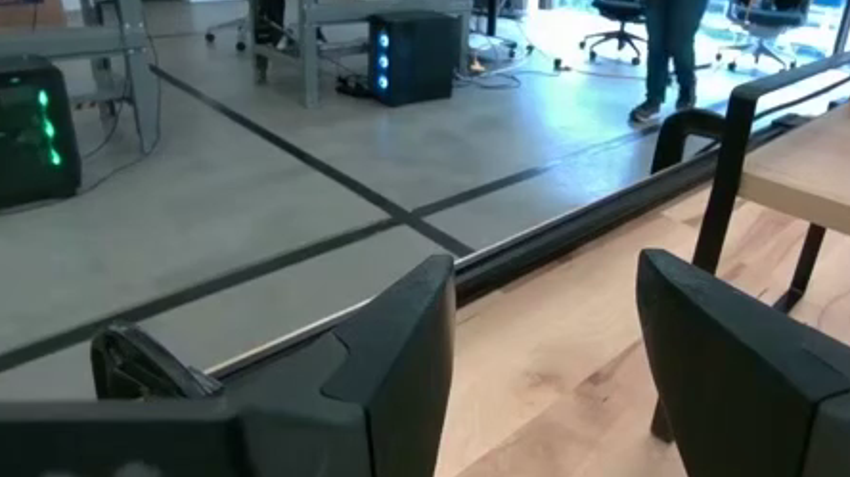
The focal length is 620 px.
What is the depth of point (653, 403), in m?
0.339
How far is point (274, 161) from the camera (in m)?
2.703
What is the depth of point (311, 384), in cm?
6.1
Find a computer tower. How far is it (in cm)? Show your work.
Pixel: (414, 37)
Endpoints: (415, 12), (415, 102)
Apparent span = 102 - 12 = 90 px
Actual span ≈ 49.7 cm
Depth = focal length × actual span / apparent span = 620 × 49.7 / 90 = 342.4 cm
